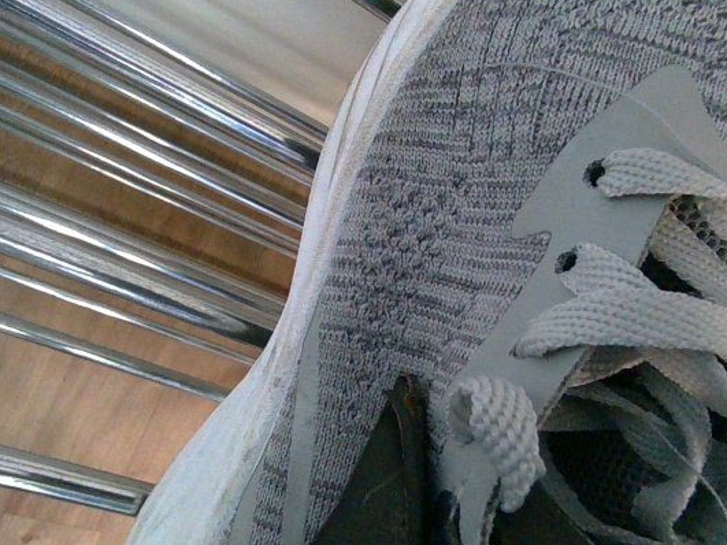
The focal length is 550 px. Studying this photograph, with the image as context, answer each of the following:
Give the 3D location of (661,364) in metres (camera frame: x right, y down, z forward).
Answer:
(0.042, 0.013, 0.076)

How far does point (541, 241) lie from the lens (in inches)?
3.37

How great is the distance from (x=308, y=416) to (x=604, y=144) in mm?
69

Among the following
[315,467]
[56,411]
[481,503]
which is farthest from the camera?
[56,411]

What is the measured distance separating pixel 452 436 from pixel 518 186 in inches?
1.76

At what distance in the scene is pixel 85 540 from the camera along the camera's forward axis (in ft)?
2.051

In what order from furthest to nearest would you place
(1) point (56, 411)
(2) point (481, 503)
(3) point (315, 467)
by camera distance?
(1) point (56, 411)
(3) point (315, 467)
(2) point (481, 503)

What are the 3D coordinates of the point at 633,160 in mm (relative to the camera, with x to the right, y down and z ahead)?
(41, -17, 82)

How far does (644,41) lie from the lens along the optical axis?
0.092 metres

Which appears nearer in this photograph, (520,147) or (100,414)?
(520,147)

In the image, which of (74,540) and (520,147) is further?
(74,540)

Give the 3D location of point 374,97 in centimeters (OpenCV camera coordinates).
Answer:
(0.3, -4.0, 12.4)

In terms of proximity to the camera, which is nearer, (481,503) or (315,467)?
(481,503)

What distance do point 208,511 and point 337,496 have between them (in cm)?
3.6

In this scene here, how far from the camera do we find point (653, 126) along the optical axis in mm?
86

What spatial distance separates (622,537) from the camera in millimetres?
79

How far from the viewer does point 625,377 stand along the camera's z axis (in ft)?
0.268

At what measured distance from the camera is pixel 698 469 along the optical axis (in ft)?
0.258

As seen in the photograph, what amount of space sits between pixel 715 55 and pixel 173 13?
0.435 meters

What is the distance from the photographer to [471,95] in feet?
0.337

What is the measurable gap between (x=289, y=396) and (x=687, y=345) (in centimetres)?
6.7

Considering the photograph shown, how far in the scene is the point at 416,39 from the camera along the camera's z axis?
0.392 feet
